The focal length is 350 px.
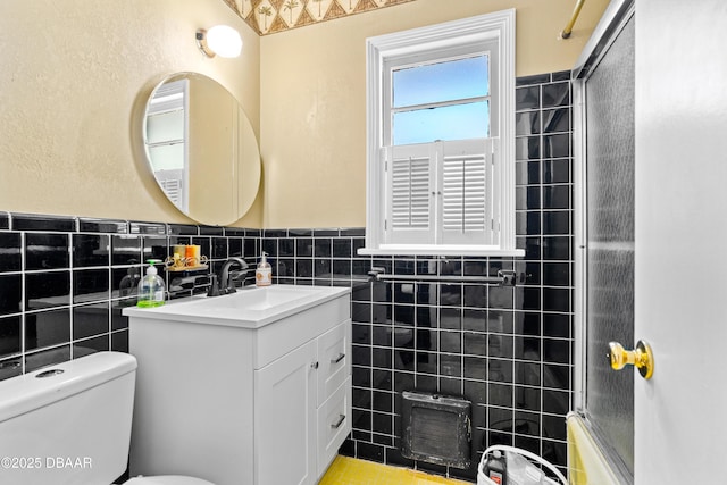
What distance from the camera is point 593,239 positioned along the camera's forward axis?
4.62 ft

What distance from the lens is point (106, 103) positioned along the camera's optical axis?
1248mm

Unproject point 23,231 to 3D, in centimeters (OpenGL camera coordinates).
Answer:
(-98, 3, -100)

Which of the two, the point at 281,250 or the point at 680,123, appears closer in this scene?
the point at 680,123

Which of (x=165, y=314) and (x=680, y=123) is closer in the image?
(x=680, y=123)

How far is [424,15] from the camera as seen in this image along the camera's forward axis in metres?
1.80

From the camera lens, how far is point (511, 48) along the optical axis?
1.65 m

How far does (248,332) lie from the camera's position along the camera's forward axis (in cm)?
111

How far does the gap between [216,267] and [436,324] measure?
1143 mm

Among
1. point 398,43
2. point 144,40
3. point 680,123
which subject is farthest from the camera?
point 398,43

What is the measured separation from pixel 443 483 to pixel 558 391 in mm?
707

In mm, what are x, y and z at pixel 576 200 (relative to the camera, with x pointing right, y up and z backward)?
(931, 184, -1521)

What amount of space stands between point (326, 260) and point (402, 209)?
1.66 ft

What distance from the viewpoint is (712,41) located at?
0.43 m

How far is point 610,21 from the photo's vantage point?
117 cm

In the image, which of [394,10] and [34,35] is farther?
[394,10]

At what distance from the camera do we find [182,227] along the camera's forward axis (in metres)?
1.55

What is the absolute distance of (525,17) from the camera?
1.64 meters

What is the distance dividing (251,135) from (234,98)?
0.69 feet

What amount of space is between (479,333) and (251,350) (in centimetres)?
109

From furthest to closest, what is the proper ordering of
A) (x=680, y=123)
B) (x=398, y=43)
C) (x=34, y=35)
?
(x=398, y=43), (x=34, y=35), (x=680, y=123)

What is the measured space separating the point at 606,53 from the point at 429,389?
161 cm

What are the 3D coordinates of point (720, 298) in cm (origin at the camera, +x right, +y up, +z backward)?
(43, -7, -42)
